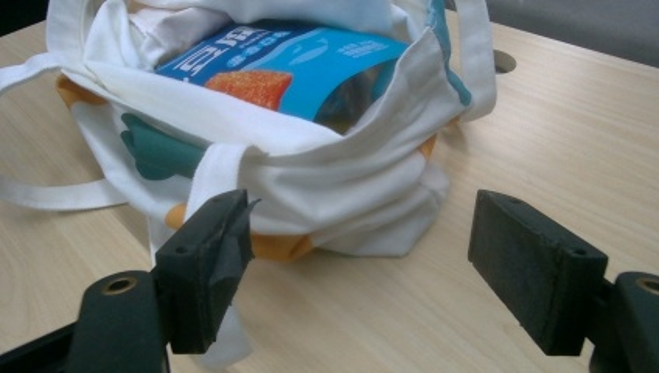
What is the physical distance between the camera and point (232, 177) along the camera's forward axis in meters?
0.134

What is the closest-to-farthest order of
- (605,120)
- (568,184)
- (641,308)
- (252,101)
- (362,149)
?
1. (641,308)
2. (362,149)
3. (252,101)
4. (568,184)
5. (605,120)

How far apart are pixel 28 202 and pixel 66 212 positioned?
2.4 cm

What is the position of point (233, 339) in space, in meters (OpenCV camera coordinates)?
(-0.039, 0.063, 0.138)

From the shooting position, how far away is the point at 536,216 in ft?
0.265

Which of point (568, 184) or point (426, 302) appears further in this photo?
point (568, 184)

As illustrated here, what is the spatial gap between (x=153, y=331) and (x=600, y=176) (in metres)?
0.332

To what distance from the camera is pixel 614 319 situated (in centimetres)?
6.1

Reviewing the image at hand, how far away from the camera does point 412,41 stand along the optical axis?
0.236 m

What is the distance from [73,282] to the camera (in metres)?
0.230

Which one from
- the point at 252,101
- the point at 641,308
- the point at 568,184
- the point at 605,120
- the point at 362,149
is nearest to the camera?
the point at 641,308

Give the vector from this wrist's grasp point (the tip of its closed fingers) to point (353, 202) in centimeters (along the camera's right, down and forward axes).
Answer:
(0.4, 0.2, 6.6)

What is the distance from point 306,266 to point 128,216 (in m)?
0.148

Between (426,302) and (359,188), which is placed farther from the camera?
(426,302)

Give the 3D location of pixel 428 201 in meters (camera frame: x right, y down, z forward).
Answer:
(0.065, 0.010, 0.220)

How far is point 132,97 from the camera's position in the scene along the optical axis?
0.221 metres

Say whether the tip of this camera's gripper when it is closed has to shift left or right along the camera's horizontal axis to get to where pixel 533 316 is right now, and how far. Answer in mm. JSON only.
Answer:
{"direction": "right", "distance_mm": 37}

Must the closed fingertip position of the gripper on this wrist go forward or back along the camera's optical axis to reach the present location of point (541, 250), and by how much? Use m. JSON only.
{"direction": "back", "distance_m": 0.040}

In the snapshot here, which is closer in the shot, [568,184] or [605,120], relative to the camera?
[568,184]

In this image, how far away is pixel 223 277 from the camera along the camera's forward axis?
0.075 metres

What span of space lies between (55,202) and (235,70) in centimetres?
17.7

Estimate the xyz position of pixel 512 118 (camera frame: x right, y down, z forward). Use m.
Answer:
(0.173, -0.064, 0.318)

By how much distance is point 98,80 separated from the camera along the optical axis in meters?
0.241

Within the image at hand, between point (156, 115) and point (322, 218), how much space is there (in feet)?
0.385

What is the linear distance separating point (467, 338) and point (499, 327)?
0.071ft

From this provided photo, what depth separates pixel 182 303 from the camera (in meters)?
0.068

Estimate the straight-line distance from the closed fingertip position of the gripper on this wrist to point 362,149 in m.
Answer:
0.067
